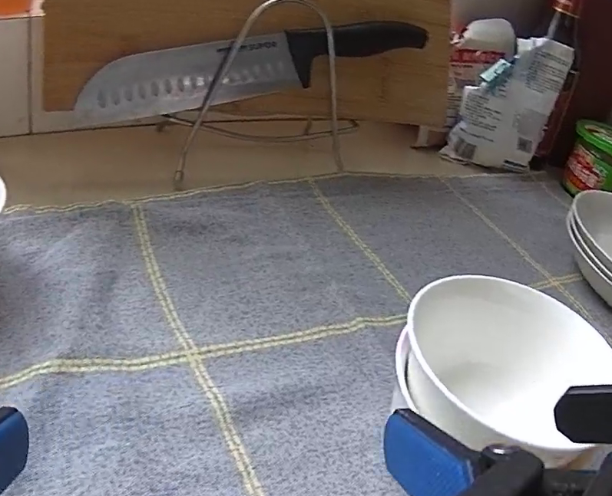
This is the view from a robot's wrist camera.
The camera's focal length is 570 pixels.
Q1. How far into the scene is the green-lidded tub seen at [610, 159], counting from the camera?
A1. 0.559 meters, roughly.

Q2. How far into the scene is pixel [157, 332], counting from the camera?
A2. 0.300 meters, roughly.

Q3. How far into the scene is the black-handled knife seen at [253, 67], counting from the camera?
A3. 0.424 meters, roughly.

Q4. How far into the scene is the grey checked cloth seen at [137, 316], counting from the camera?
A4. 0.305 meters, roughly.

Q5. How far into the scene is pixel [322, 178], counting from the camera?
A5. 0.473 meters, roughly.

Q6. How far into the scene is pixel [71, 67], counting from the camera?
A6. 0.371 meters, roughly.

